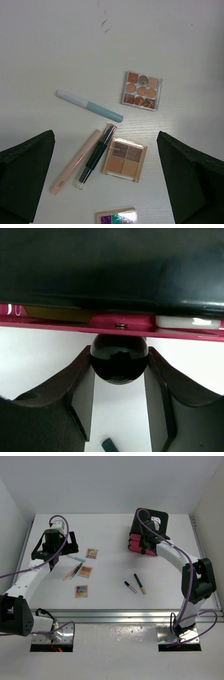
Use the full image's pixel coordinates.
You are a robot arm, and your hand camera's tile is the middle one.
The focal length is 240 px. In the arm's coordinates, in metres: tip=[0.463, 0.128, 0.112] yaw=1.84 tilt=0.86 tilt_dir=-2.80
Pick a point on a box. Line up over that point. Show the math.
Box: at (120, 235)
Going straight down, the gripper lands at: (120, 351)
Gap right in the image ≈ 0.006 m
Gap up in the image ≈ 0.052 m
Image right, in the arm's axes = (cos(yaw), sin(yaw)) = (cos(1.84), sin(1.84)) = (-0.266, 0.964)
Image up, in the arm's axes = (-sin(yaw), cos(yaw)) = (-0.964, -0.266)
Move = gap right × image right + gap up × image up = 0.006 × (-0.266, 0.964) + 0.052 × (-0.964, -0.266) = (-0.052, -0.008) m
New position = tip + move = (0.463, 0.128) + (-0.052, -0.008) = (0.411, 0.120) m
Length of the move = √((-0.052)² + (-0.008)²) = 0.053 m
Already lined up (within 0.02 m)? 0.053 ≥ 0.02, so no
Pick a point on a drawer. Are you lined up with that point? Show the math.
Drawer: at (48, 320)
Going straight down, the gripper lands at: (120, 351)
Gap right in the image ≈ -0.033 m
Gap up in the image ≈ 0.020 m
Image right, in the arm's axes = (cos(yaw), sin(yaw)) = (cos(1.84), sin(1.84)) = (-0.266, 0.964)
Image up, in the arm's axes = (-sin(yaw), cos(yaw)) = (-0.964, -0.266)
Move = gap right × image right + gap up × image up = -0.033 × (-0.266, 0.964) + 0.020 × (-0.964, -0.266) = (-0.011, -0.037) m
New position = tip + move = (0.463, 0.128) + (-0.011, -0.037) = (0.452, 0.091) m
Length of the move = √((-0.011)² + (-0.037)²) = 0.039 m
Lined up (within 0.02 m)? 0.039 ≥ 0.02, so no
